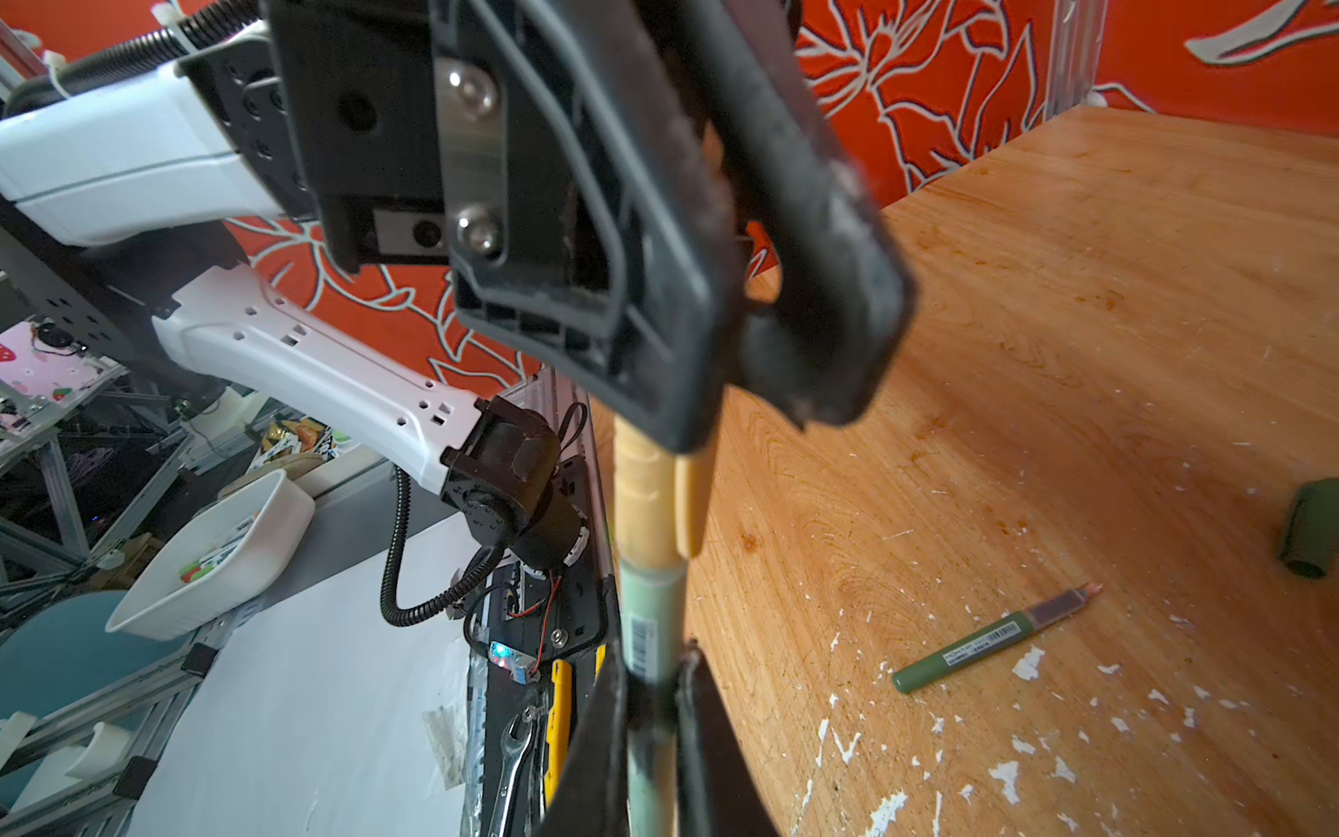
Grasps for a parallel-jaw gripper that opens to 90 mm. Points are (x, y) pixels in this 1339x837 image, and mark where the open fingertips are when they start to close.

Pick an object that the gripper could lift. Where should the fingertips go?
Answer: [[963, 612], [1013, 674]]

